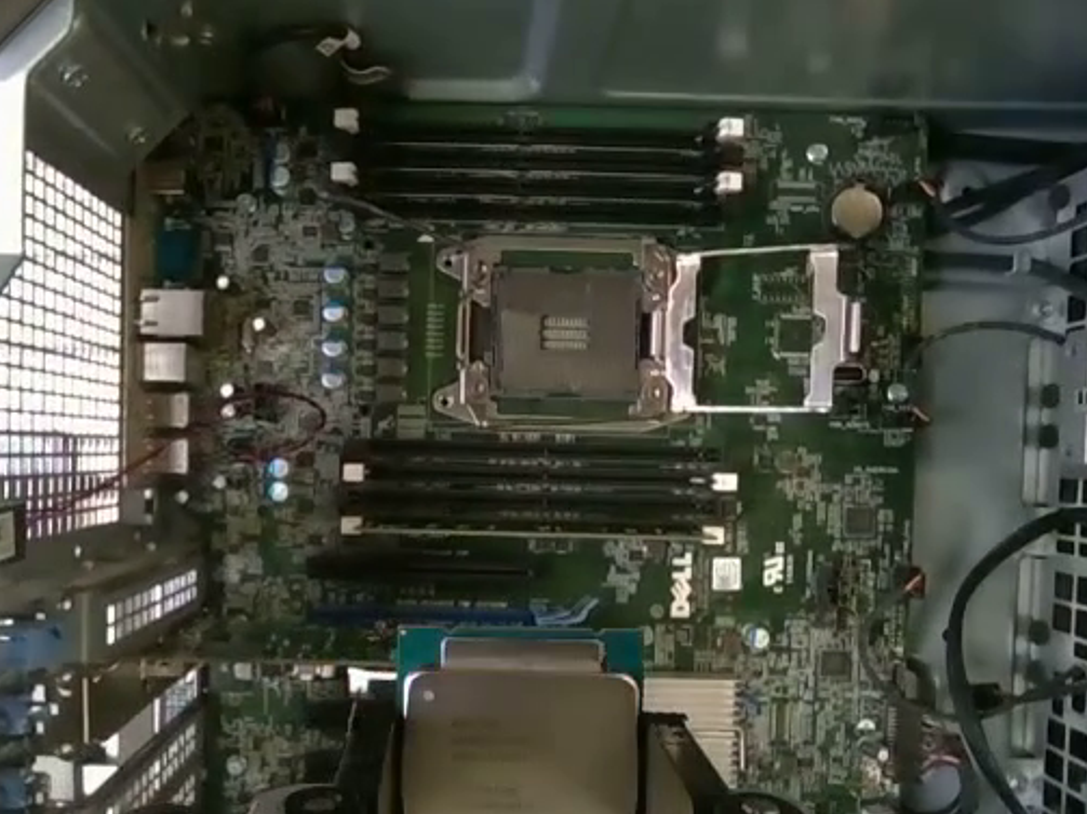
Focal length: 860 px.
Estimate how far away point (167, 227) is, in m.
0.337
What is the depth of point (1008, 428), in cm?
36.2
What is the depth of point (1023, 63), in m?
0.303
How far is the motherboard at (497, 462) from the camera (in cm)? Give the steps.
True span ≈ 28.8 cm
Edges: (202, 455), (911, 473)
Span in the image = √((911 - 202)² + (473 - 455)²) = 709 px
Distance = focal length · true span / span in the image = 860 · 28.8 / 709 = 34.9 cm
